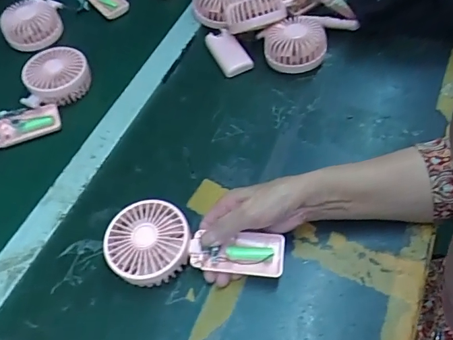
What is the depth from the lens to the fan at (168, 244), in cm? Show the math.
Edges: (103, 250), (284, 236)
Physical size parallel to the image plane ≈ 19.0 cm
Size in the image = √((284 − 103)² + (250 − 236)²) = 182 px
Focal length ≈ 430 px
Depth = focal length × physical size / size in the image = 430 × 19.0 / 182 = 44.9 cm
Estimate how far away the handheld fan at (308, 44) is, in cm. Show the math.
Edges: (265, 59), (358, 21)
Physical size parallel to the image plane ≈ 14.4 cm
Size in the image = √((358 − 265)² + (59 − 21)²) = 100 px
Depth = focal length × physical size / size in the image = 430 × 14.4 / 100 = 61.9 cm
